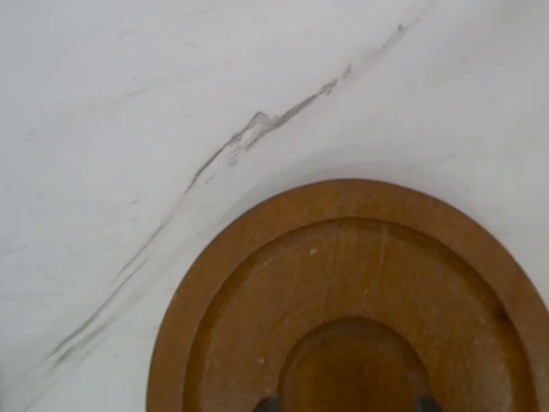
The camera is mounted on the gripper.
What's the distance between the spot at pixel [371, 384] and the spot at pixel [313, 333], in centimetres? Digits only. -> 1.9
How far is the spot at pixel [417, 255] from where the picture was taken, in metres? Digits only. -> 0.104
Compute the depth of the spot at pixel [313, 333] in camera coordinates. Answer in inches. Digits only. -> 4.4
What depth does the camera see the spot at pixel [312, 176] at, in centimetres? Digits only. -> 11.9
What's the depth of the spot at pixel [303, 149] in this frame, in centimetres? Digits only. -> 12.0
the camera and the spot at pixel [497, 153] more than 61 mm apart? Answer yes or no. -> Yes
